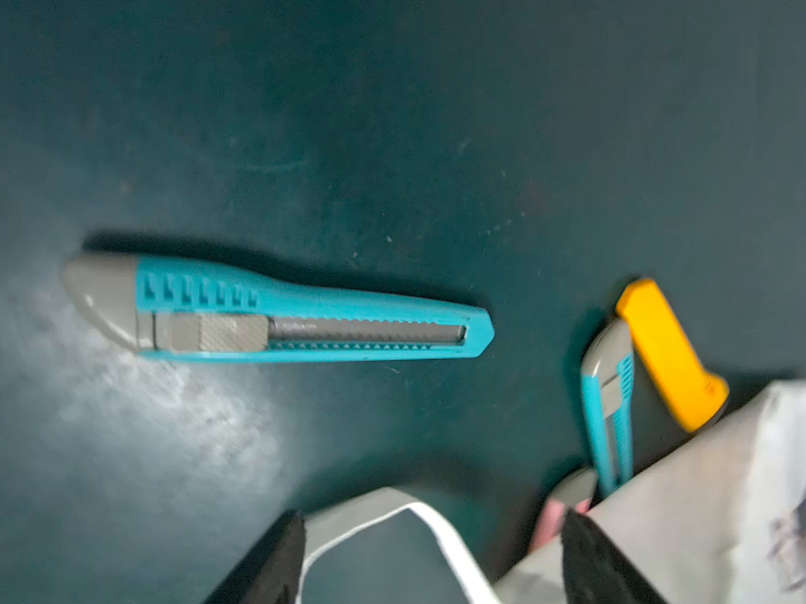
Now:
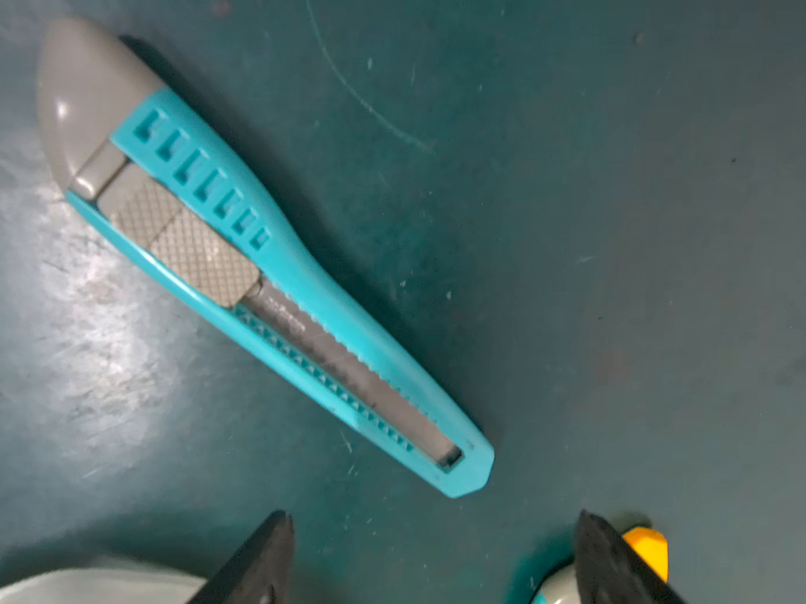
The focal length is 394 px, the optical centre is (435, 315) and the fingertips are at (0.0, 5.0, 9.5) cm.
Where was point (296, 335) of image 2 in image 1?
[314, 333]
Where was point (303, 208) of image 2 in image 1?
[262, 259]
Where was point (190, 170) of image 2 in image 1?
[188, 293]
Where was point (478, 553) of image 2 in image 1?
[524, 375]
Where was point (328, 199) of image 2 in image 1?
[273, 241]
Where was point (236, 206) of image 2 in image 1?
[226, 292]
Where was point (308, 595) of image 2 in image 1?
[435, 465]
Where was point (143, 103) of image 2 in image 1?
[137, 276]
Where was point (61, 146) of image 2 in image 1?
[116, 331]
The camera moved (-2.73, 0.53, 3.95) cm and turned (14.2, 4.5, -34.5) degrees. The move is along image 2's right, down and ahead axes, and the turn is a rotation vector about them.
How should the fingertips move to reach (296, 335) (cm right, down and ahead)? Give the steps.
Match in image 1: (314, 333)
Lens distortion: small
With the camera's turn undone = (314, 333) rotated by (-14.2, -4.5, 34.5) degrees = (261, 344)
Disparity in x = 261 - 296 = -35 px
Pixels from centre = 261 - 435 = -174 px
Depth = (focal length * move right - pixels from centre * move ahead) / disparity = (394 * (-2.73) - (-174) * 3.95) / (-35) = (-1075.62 - (-687.3)) / (-35) = -388.32 / (-35) = 11.1 cm
Right of the camera = (x - centre x) * depth / focal length = (296 - 435) * 11.1 / 394 = -3.9 cm
Down from the camera = (y - centre y) * depth / focal length = (335 - 315) * 11.1 / 394 = 0.6 cm
Offset = (right, down, depth) - fingertips = (-3.9, 0.6, 11.1) - (0.0, 5.0, 9.5) = (-3.9, -4.4, 1.6) cm
Between the fingers? no
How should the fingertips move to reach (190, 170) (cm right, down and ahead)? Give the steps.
Match in image 1: (188, 293)
Lens distortion: small, but non-square pixels can throw off triangulation
Estimated depth ~ 9.0 cm
Right of the camera ~ -5.7 cm
Down from the camera ~ -3.1 cm
Offset = (right, down, depth) - fingertips = (-5.7, -3.1, 9.0) - (0.0, 5.0, 9.5) = (-5.7, -8.1, -0.5) cm
Between the fingers? no
